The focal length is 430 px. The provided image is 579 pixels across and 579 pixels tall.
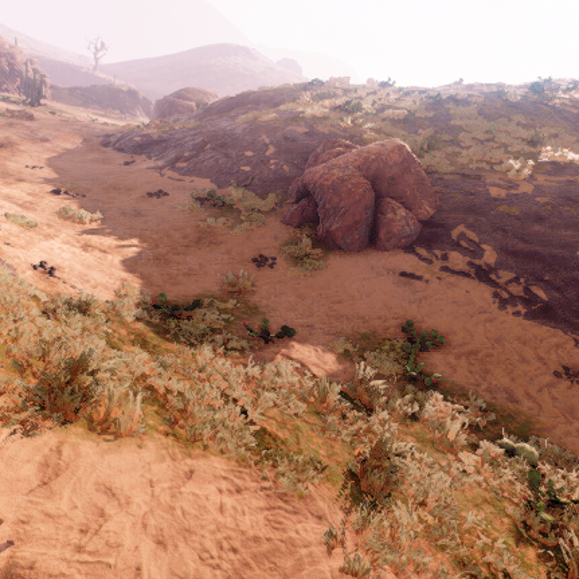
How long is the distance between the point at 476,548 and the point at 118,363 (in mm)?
3931

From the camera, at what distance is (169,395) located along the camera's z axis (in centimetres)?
441

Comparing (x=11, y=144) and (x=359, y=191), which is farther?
(x=11, y=144)

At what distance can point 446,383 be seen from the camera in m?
6.50

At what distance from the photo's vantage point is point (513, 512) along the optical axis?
4.08 metres

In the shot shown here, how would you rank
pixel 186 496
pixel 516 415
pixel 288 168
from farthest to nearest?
pixel 288 168 → pixel 516 415 → pixel 186 496

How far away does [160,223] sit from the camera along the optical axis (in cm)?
1226

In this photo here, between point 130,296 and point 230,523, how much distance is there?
15.1ft

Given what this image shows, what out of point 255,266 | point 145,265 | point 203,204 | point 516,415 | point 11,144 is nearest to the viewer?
point 516,415

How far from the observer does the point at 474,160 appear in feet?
48.5

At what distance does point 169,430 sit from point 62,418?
0.89 meters

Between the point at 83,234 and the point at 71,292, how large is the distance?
4.20 metres

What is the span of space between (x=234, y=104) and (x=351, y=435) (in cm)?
2425

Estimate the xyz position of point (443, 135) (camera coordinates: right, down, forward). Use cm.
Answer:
(629, -618, 1738)

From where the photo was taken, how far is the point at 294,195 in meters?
13.9

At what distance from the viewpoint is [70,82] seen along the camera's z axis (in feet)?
271

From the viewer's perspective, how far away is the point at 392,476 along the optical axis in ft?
13.7

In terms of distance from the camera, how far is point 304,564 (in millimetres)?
3034

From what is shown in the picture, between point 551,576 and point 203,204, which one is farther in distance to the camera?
point 203,204

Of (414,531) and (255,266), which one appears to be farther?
(255,266)

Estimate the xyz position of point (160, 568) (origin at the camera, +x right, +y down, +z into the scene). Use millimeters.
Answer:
(-806, 1766, 2661)

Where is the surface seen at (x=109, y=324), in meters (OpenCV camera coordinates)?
(-2.16, 0.45, 5.46)

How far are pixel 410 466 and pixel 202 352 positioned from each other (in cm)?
300
